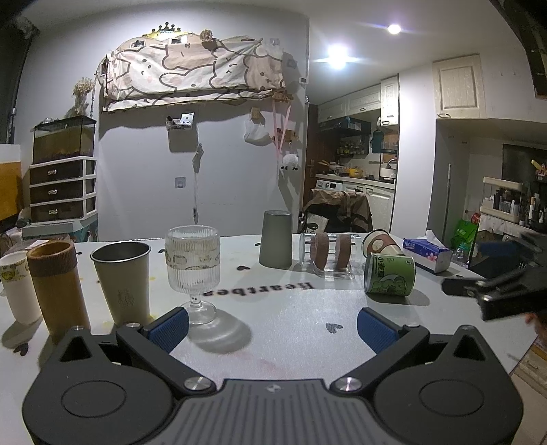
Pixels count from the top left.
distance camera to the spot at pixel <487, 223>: 124 centimetres
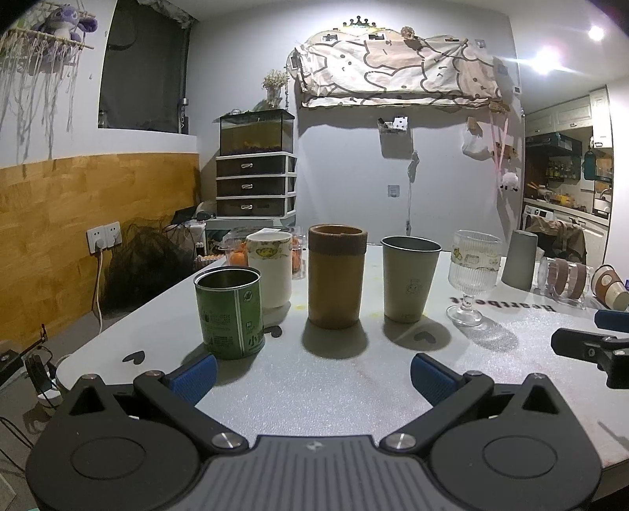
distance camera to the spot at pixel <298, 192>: 137 centimetres
